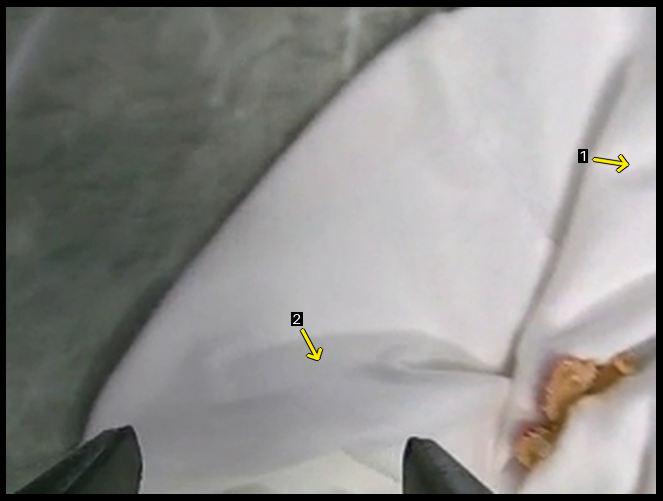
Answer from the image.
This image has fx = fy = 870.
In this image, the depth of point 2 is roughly 0.222 m.
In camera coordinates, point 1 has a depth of 0.252 m.
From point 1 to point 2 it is 0.106 m.
